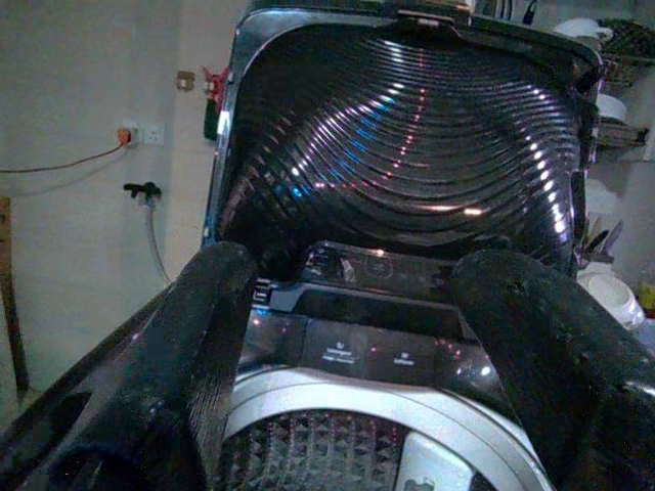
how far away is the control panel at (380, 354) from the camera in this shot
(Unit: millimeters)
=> Looks like 461 millimeters.
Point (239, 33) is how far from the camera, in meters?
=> 0.452 meters, roughly.
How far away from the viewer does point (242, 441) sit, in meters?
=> Close to 0.535 meters.
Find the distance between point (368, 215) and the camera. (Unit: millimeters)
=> 451 millimeters or so.
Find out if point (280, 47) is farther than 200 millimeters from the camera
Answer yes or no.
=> yes
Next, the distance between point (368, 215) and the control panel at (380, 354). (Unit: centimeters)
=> It's about 15.5 centimeters.
